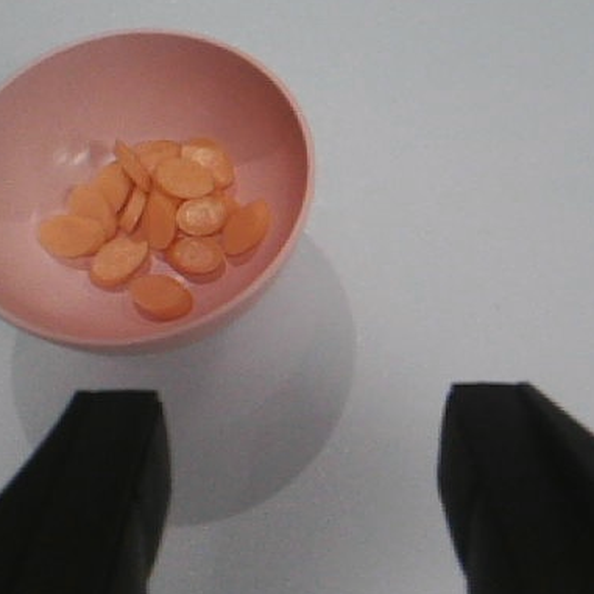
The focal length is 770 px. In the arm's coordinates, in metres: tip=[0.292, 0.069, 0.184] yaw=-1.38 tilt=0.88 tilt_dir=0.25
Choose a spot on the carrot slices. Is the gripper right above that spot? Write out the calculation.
Carrot slices: at (164, 219)
Spot straight below the gripper: (342, 576)
Gap right in the image: about -0.065 m
Gap up in the image: about 0.132 m
Image right, in the arm's axes = (cos(yaw), sin(yaw)) = (cos(-1.38), sin(-1.38)) = (0.190, -0.982)
Image up, in the arm's axes = (-sin(yaw), cos(yaw)) = (0.982, 0.190)
Move = gap right * image right + gap up * image up = -0.065 * (0.190, -0.982) + 0.132 * (0.982, 0.190) = (0.117, 0.089) m
Goal = tip + move = (0.292, 0.069) + (0.117, 0.089) = (0.409, 0.158) m
Length of the move = sqrt(0.117^2 + 0.089^2) = 0.147 m
Lined up (within 0.02 m)? 0.147 >= 0.02, so no
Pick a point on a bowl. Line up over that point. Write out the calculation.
Bowl: at (127, 189)
Spot straight below the gripper: (342, 576)
Gap right in the image: about -0.083 m
Gap up in the image: about 0.149 m
Image right, in the arm's axes = (cos(yaw), sin(yaw)) = (cos(-1.38), sin(-1.38)) = (0.190, -0.982)
Image up, in the arm's axes = (-sin(yaw), cos(yaw)) = (0.982, 0.190)
Move = gap right * image right + gap up * image up = -0.083 * (0.190, -0.982) + 0.149 * (0.982, 0.190) = (0.131, 0.110) m
Goal = tip + move = (0.292, 0.069) + (0.131, 0.110) = (0.423, 0.179) m
Length of the move = sqrt(0.131^2 + 0.110^2) = 0.171 m
Lined up already (within 0.02 m)? 0.171 >= 0.02, so no
